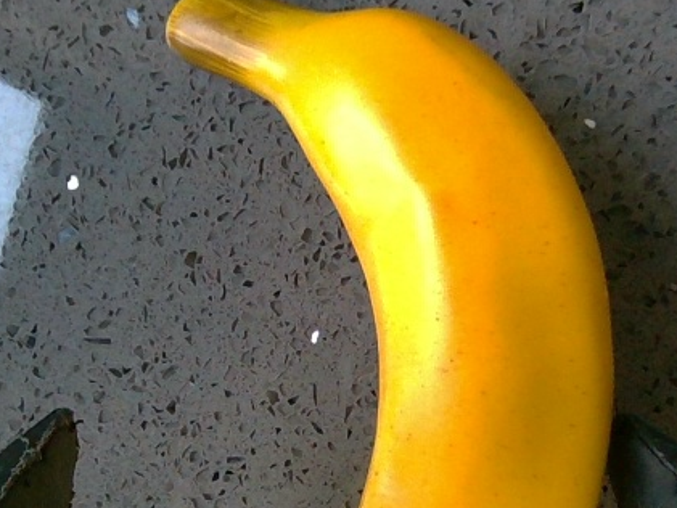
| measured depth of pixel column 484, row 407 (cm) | 9.0 |
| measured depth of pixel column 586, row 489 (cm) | 9.0 |
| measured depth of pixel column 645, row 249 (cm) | 12.6 |
